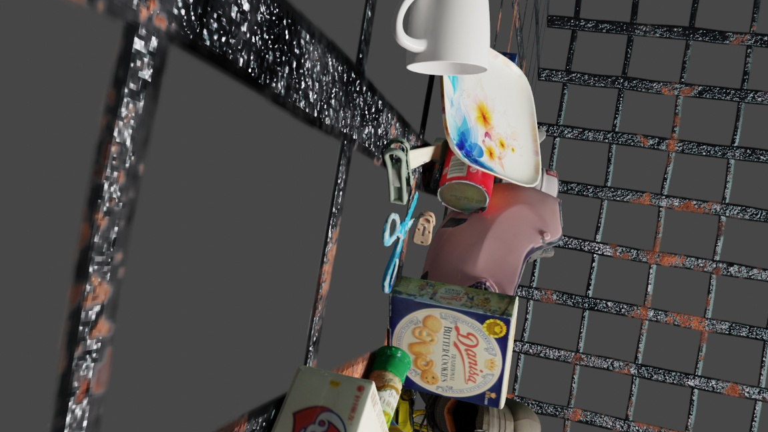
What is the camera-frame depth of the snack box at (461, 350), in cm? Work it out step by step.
Edge pixels: (389, 329), (512, 351)
Real size across the view ≈ 14.8 cm
Size in the image = √((512 - 389)² + (351 - 329)²) = 125 px
Focal length ≈ 610 px
Distance from the camera = focal length · real size / size in the image = 610 · 14.8 / 125 = 72.2 cm
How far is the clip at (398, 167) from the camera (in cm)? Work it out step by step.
Edge pixels: (395, 138), (397, 204)
Real size across the view ≈ 6.6 cm
Size in the image = √((397 - 395)² + (204 - 138)²) = 66 px
Distance from the camera = focal length · real size / size in the image = 610 · 6.6 / 66 = 61.0 cm
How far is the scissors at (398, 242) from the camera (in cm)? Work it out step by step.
Edge pixels: (415, 191), (383, 292)
Real size across the view ≈ 11.9 cm
Size in the image = √((415 - 383)² + (292 - 191)²) = 106 px
Distance from the camera = focal length · real size / size in the image = 610 · 11.9 / 106 = 68.5 cm
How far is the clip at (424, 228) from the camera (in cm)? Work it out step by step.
Edge pixels: (428, 210), (419, 245)
Real size across the view ≈ 4.4 cm
Size in the image = √((428 - 419)² + (245 - 210)²) = 36 px
Distance from the camera = focal length · real size / size in the image = 610 · 4.4 / 36 = 74.6 cm
